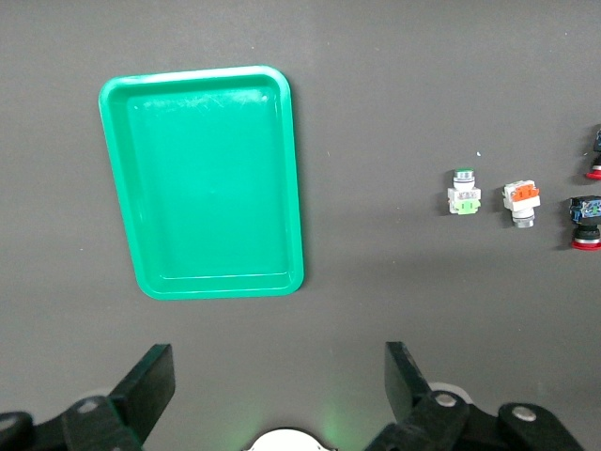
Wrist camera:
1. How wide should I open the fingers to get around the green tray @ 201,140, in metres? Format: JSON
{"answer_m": 0.265}
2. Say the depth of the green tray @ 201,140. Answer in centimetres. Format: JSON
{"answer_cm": 53.4}
